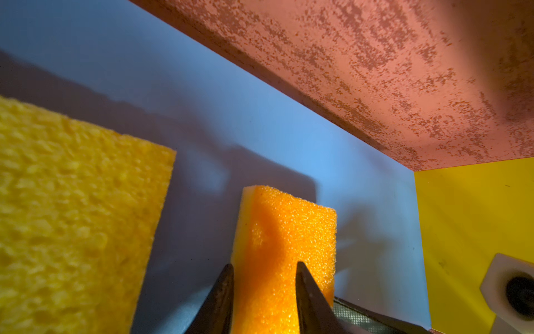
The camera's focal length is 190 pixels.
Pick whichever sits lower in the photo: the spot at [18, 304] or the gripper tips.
the spot at [18, 304]
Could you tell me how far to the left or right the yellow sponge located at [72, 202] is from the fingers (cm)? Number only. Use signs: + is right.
-6
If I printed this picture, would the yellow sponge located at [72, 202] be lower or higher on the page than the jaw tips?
higher
